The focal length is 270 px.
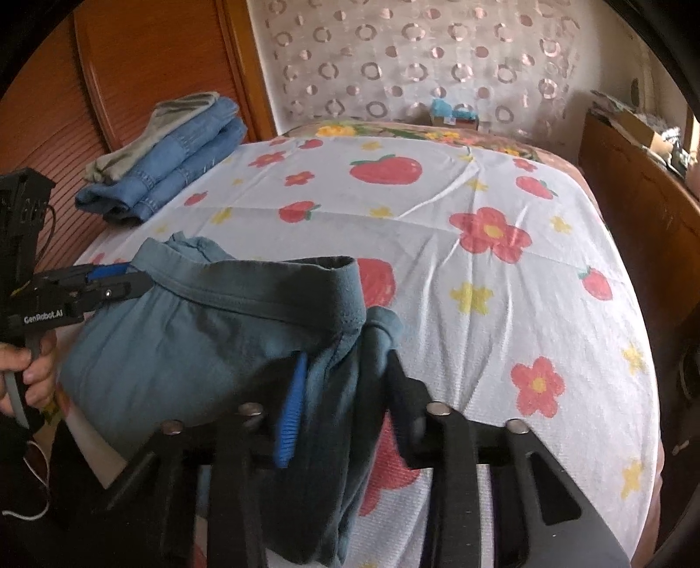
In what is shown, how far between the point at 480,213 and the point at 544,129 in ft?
6.338

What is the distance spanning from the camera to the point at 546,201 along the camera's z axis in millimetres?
205

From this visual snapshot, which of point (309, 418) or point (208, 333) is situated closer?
point (309, 418)

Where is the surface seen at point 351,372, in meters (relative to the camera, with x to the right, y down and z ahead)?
(0.004, 0.034, 0.108)

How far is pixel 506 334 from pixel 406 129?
1282 mm

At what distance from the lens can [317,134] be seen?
3.721 feet

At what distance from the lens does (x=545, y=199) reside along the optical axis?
20.7cm

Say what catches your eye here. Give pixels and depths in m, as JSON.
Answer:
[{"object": "pants", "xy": [184, 345], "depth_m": 0.131}]

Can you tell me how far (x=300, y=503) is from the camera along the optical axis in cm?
7.6

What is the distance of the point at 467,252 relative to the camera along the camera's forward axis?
0.171 m

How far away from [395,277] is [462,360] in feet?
0.217

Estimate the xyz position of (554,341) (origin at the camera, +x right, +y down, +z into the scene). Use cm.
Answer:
(12.1, 2.9, 11.8)

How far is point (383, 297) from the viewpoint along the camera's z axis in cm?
15.5

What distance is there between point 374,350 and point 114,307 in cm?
18.4

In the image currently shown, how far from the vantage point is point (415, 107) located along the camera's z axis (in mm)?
1543

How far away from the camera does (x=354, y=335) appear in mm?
118

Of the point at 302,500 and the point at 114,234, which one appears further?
the point at 114,234

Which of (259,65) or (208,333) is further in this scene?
(259,65)
